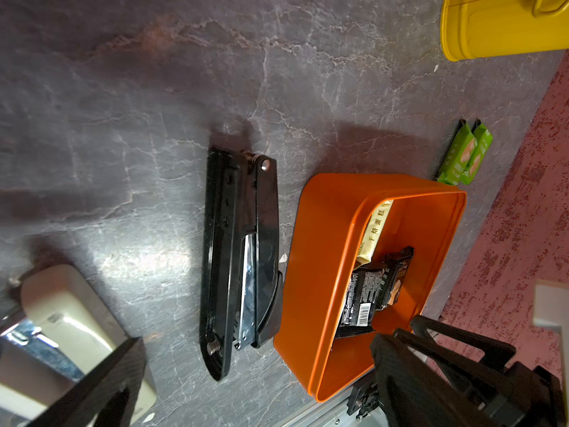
<question>how far ahead of the gripper tips is the long black metal stapler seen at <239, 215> along its axis
Roughly is fine. Use a full sentence.</question>
<answer>For the fingertips to be even with the long black metal stapler, the arm must advance 6 centimeters.</answer>
<question>Estimate how far the long black metal stapler sits to the left or right of the gripper tips. Roughly is fine. Use a full sentence.</question>
<answer>I need to move sideways to line up with the long black metal stapler, and the move is 1 centimeter to the left.</answer>
<question>Could you work out how far sideways the hand needs to shift to line up with the yellow pen bucket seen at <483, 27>? Roughly is fine. Use a full sentence.</question>
<answer>Taken left-right from the claw, the yellow pen bucket is located 19 centimeters to the right.</answer>
<question>Measure the gap from the fingertips to the green packet seen at <483, 137>. Roughly is fine. Use a full sentence.</question>
<answer>From the end effector fingertips to the green packet seen at <483, 137> it is 43 centimeters.</answer>
<question>Is the black cookie packet seen at <377, 279> positioned less than 30 centimeters from the arm's fingertips?</question>
<answer>yep</answer>
